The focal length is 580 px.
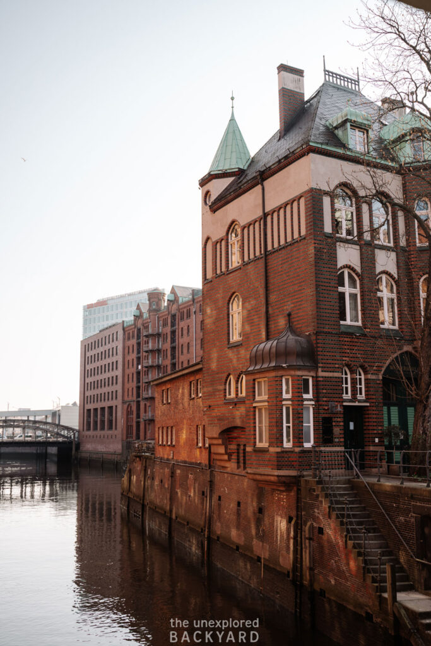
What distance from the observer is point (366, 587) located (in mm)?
14766

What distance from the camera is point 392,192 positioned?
23781 mm

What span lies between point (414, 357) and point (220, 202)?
1148 cm

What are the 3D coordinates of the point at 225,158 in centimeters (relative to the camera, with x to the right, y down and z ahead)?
(51, -829, 2936)

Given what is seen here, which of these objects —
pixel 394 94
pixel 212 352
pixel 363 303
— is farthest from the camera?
pixel 212 352

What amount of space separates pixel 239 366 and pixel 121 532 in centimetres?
1698

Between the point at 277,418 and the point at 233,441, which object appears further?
the point at 233,441

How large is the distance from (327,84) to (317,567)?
67.5 feet

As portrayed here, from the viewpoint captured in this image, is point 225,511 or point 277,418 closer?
point 277,418

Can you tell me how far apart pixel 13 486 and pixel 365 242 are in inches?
2334

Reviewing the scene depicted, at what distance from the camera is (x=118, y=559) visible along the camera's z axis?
28.5 m

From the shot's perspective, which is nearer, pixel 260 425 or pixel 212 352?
pixel 260 425

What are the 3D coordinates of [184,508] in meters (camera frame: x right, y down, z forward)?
(-1.70, 10.23, 32.16)

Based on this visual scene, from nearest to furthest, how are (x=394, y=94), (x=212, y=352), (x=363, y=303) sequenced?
(x=394, y=94), (x=363, y=303), (x=212, y=352)

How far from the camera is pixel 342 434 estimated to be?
806 inches

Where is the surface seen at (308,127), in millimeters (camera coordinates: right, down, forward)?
(3834, -8099, 24156)

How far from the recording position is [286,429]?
1986 cm

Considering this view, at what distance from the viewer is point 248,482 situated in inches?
925

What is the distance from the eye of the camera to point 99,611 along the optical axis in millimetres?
20297

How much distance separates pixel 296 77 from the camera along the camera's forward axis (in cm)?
2764

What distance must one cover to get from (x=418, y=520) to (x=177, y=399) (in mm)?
24307

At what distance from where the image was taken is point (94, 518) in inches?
1652

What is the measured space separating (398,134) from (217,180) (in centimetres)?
874
